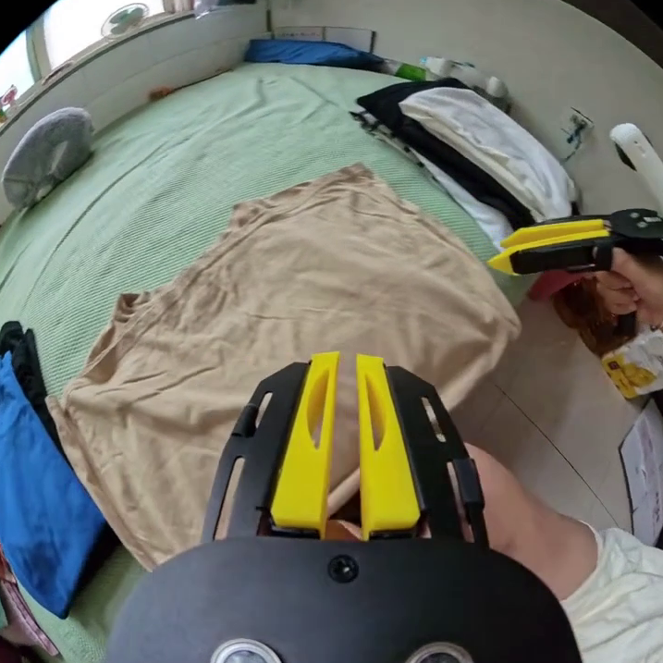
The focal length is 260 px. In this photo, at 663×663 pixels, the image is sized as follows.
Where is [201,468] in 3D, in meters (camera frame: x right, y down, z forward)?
(-0.146, 0.144, 0.239)

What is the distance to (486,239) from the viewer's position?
36.8 cm

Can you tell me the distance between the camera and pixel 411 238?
34.7cm

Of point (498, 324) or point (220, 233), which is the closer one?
point (498, 324)

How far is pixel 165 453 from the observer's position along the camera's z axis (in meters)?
0.24

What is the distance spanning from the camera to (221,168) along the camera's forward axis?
435mm

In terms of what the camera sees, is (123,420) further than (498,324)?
No

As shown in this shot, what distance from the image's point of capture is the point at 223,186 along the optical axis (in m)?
0.41

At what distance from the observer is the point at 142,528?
214 mm

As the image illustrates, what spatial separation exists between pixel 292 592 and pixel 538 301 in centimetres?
136.3

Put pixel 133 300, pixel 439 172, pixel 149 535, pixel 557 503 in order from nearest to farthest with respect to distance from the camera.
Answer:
pixel 149 535 < pixel 133 300 < pixel 439 172 < pixel 557 503

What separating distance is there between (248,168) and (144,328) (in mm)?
332

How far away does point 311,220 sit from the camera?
36.4 centimetres

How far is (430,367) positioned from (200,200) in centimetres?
45.4

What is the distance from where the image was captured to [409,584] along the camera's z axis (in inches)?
1.38

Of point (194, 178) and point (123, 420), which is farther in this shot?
point (194, 178)

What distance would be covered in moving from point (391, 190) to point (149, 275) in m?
0.40

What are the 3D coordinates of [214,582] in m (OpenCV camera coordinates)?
(-0.027, 0.052, 0.035)

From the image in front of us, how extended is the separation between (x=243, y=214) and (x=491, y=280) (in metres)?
0.39

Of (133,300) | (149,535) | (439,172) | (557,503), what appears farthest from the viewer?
(557,503)

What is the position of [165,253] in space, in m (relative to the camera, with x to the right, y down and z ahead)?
(-0.258, -0.127, 0.355)

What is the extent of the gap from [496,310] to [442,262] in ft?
0.33

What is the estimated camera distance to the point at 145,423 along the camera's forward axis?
0.841ft
